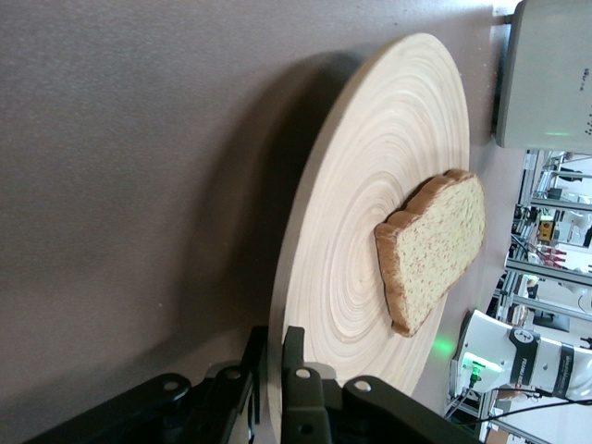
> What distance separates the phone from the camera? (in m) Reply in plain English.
There isn't a phone in this view.
> Of the point at (405,251) and the point at (6,301), which lies nearer to the camera? Reply in plain English.
Of the point at (405,251) and the point at (6,301), the shallower in depth is the point at (6,301).
> nearer the camera? the point at (48,265) or the point at (512,21)
Reply in plain English.
Of the point at (48,265) and the point at (512,21), the camera is closer to the point at (48,265).
> Give the pixel coordinates of the toast.
(434,246)
